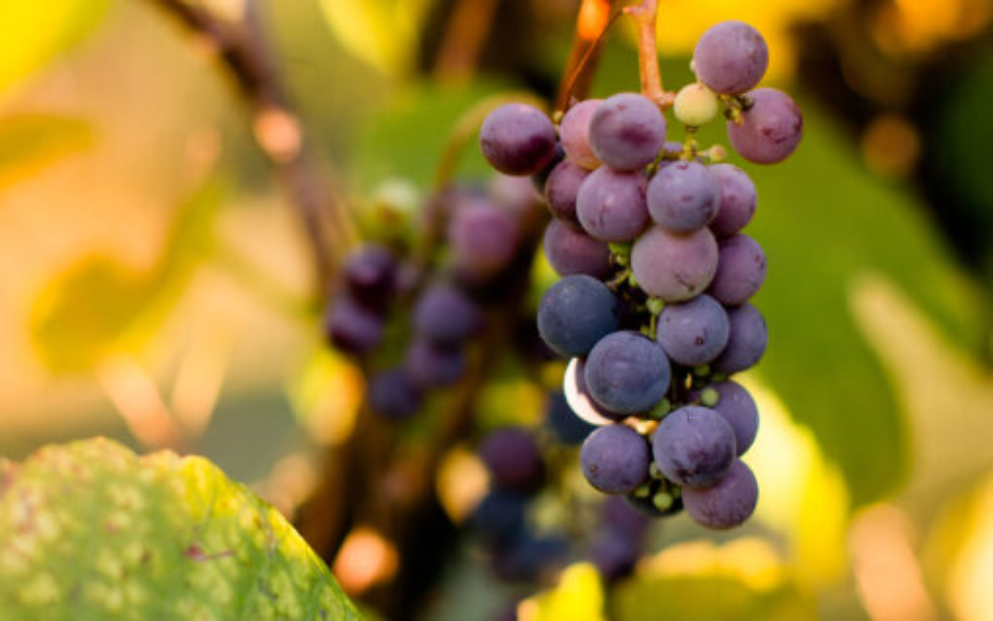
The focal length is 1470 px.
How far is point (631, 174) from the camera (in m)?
0.298
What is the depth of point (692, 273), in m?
0.294
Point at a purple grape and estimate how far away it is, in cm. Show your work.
Position in the image: (694, 446)
Edges: (653, 450), (733, 442)
Apparent span = √((733 − 653)² + (450 − 442)²) = 80 px
Actual span ≈ 1.6 cm
Depth = focal length × actual span / apparent span = 1470 × 1.6 / 80 = 29.4 cm
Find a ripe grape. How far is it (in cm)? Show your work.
Position in the image: (674, 263)
Edges: (631, 265), (715, 261)
Apparent span = √((715 − 631)² + (265 − 261)²) = 84 px
Actual span ≈ 1.7 cm
Depth = focal length × actual span / apparent span = 1470 × 1.7 / 84 = 29.8 cm
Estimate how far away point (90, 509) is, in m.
0.314
